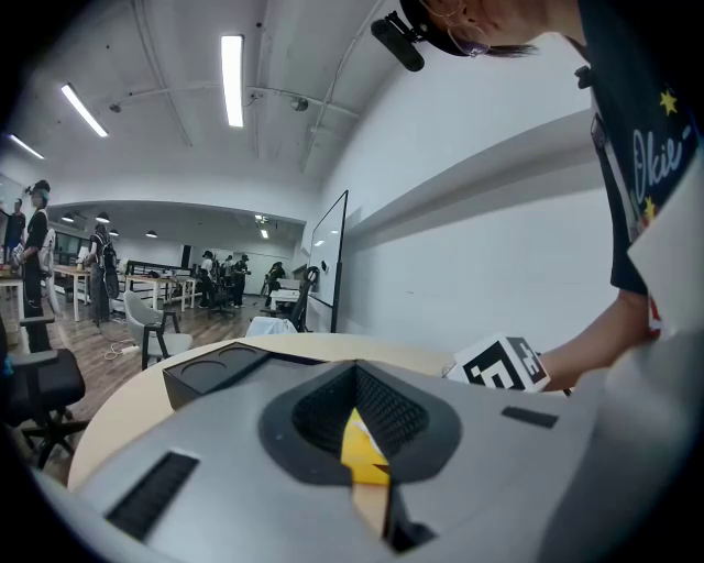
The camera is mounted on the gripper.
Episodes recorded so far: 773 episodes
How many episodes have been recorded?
773 episodes

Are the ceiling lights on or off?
The ceiling lights are on.

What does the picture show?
A fisheye view over a grey gripper at a round table shows a person in a dark printed T-shirt leaning in on the right, with other people, desks and chairs in a large white room behind.

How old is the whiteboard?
I can't tell the whiteboard's age from a photo.

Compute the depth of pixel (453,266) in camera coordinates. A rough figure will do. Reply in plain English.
Close to 0.7 metres.

